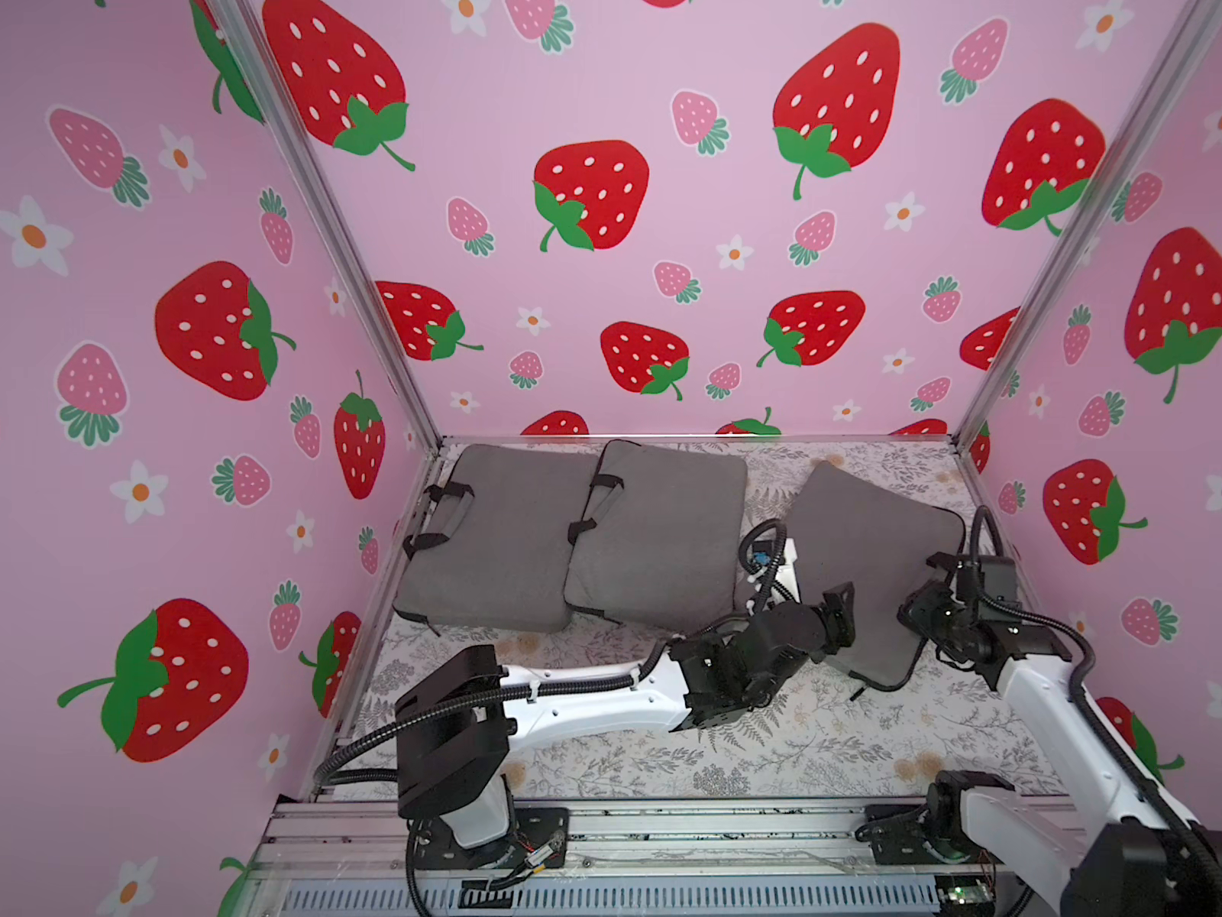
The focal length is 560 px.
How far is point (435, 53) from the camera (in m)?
0.744
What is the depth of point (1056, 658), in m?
0.564
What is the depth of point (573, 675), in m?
0.479
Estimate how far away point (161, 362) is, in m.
0.612
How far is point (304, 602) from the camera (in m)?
0.836
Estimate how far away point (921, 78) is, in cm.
76.4
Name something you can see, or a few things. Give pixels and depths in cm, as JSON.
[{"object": "white ribbed vent strip", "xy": [914, 895], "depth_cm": 71.7}, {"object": "aluminium base rail frame", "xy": [296, 840], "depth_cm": 76.5}]
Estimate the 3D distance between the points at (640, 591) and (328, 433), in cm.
57.0
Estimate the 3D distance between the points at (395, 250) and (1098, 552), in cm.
125.6
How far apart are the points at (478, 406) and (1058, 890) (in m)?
1.169
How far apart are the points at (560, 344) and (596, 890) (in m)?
0.894
